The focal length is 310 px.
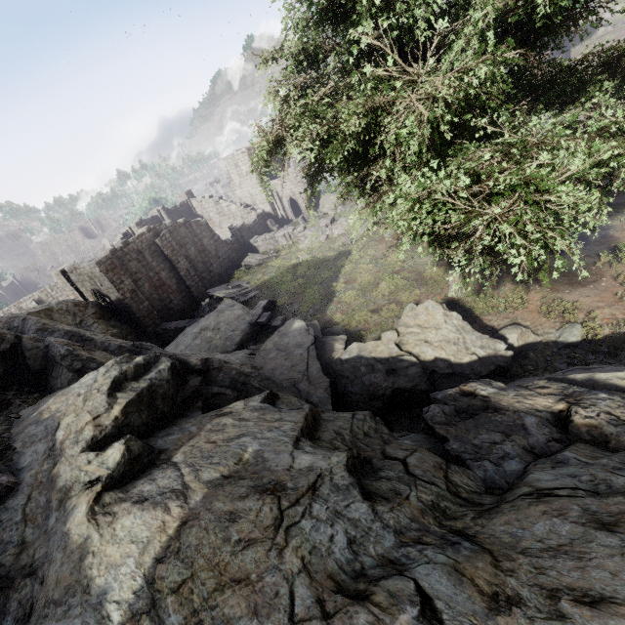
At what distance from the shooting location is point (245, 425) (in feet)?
17.0

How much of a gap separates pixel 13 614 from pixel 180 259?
25.0 m

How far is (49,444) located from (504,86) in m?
11.5

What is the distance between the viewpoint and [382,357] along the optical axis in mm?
10078

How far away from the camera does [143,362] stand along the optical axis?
7.53m

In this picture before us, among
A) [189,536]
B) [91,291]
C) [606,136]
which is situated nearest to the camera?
[189,536]

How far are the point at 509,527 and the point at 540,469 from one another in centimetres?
125

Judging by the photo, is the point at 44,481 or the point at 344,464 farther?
the point at 44,481

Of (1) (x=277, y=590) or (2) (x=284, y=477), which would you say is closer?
(1) (x=277, y=590)

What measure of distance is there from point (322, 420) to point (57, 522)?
383cm

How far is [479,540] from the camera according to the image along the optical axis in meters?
2.78

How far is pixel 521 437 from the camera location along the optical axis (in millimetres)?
4473

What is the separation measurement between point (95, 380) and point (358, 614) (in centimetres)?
700

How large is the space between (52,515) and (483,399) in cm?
686

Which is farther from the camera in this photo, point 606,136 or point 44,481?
point 606,136

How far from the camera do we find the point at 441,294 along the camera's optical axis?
1424 cm

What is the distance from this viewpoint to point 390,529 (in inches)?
118

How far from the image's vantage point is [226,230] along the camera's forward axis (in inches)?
1572

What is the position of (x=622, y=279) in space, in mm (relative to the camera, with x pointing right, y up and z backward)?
(10426, 1100, -10508)

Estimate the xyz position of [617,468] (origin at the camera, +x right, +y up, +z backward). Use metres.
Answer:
(3.31, -1.69, -3.39)

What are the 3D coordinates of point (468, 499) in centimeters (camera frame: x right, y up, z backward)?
(173, -208, -347)

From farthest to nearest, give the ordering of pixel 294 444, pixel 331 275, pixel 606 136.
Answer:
1. pixel 331 275
2. pixel 606 136
3. pixel 294 444

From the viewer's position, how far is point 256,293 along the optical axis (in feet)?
79.5
